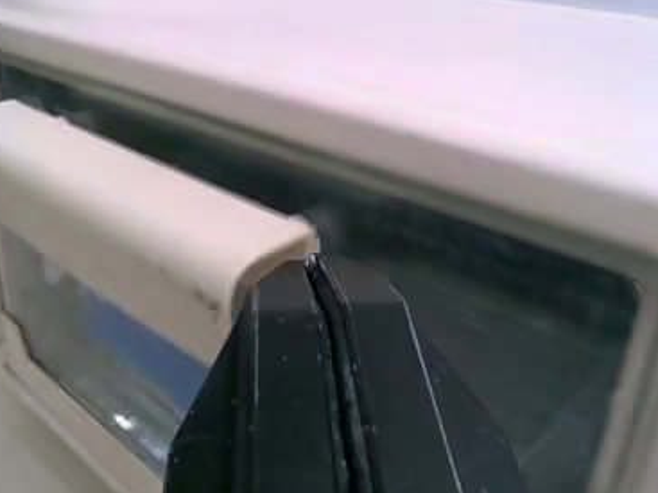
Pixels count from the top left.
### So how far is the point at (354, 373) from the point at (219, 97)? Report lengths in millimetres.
About 102 millimetres

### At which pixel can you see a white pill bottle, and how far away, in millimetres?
I can't tell, because I don't see any white pill bottle.

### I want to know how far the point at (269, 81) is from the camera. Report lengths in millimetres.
About 150 millimetres

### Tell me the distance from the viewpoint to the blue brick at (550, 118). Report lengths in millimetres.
This photo doesn't show any blue brick.

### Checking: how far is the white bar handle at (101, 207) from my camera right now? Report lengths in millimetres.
About 146 millimetres

